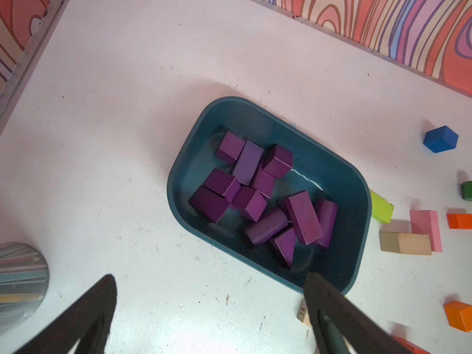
Q: How much approach distance remains between the fingertips and the plain wooden block at column 399, row 242?
1: 2.8 inches 2: 6.2 inches 3: 1.3 inches
A: 2: 6.2 inches
Q: Find the left/right offset of the plain wooden block at column 399, row 242 relative to the tips of the gripper.
1: 11.0 inches to the left 2: 11.0 inches to the right
A: 2: 11.0 inches to the right
Q: lateral delta fingertips to the teal storage bin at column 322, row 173
1: 6.5 inches to the left 2: 6.5 inches to the right
A: 2: 6.5 inches to the right
Q: What's the depth to the teal storage bin?
1: 2.6 inches 2: 7.0 inches 3: 4.3 inches 4: 11.5 inches
A: 4: 11.5 inches
